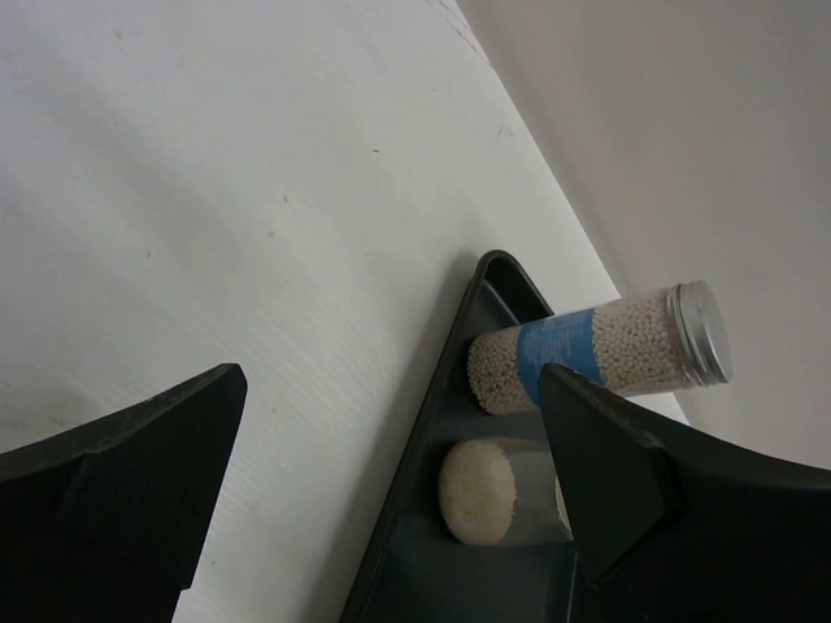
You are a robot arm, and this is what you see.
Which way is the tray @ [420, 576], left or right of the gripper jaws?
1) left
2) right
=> 2) right
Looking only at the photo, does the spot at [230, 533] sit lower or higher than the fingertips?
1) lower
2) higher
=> 1) lower
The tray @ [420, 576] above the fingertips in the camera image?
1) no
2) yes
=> 1) no
